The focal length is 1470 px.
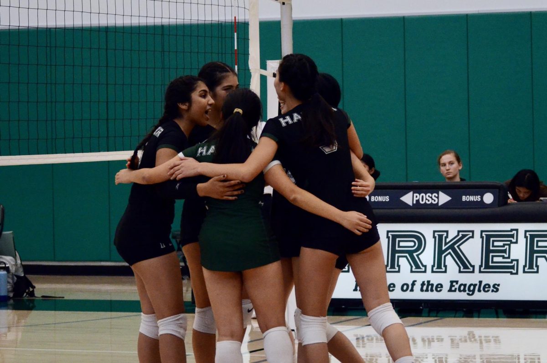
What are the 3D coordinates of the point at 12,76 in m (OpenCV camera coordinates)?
(-3.72, -1.51, 21.00)

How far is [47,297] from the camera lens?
53.1 feet

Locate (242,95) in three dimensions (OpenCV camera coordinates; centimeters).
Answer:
(-13, -35, 591)

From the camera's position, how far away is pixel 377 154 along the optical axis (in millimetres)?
19578

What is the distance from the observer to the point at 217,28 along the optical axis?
19.9m

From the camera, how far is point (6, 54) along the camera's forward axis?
68.0ft

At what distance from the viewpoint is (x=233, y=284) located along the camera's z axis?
570 cm

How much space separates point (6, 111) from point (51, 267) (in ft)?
7.55

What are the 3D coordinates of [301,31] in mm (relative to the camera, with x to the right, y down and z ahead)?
(375, -2031, 19953)

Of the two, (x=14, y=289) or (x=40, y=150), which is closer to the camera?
(x=14, y=289)

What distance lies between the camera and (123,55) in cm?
1625

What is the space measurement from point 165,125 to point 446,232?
238 inches

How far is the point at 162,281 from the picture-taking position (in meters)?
6.21

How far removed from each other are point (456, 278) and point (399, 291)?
0.48m

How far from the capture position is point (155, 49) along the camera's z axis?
64.7ft

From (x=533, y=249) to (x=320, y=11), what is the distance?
8754 millimetres

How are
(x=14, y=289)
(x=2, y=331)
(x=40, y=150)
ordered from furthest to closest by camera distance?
(x=40, y=150)
(x=14, y=289)
(x=2, y=331)

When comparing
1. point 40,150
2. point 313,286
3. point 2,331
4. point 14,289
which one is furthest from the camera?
point 40,150

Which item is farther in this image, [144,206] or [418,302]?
[418,302]

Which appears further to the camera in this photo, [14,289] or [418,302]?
[14,289]

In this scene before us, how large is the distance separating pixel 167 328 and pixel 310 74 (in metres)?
1.27

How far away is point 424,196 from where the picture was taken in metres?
12.2

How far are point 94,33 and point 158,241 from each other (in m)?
14.6
